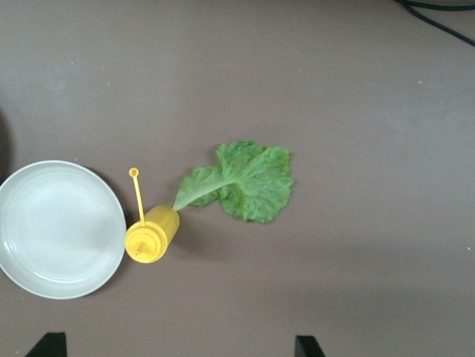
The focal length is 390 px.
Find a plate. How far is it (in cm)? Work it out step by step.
Location: (56, 218)
Opposite edges: (56, 160), (56, 299)
Size in pixels = 299 - 160 = 139 px
Physical size ≈ 19.8 cm
Depth = focal length × physical size / size in pixels = 390 × 19.8 / 139 = 55.6 cm
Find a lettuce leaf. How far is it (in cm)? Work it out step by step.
Location: (251, 181)
Opposite edges: (192, 172), (291, 187)
Size in pixels = √((291 - 192)² + (187 - 172)²) = 100 px
Physical size ≈ 14.1 cm
Depth = focal length × physical size / size in pixels = 390 × 14.1 / 100 = 55.0 cm
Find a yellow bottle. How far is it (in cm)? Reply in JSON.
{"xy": [148, 238], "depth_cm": 41.6}
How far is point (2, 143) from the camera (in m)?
0.56
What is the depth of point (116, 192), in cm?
56.4
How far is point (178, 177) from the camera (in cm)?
56.0
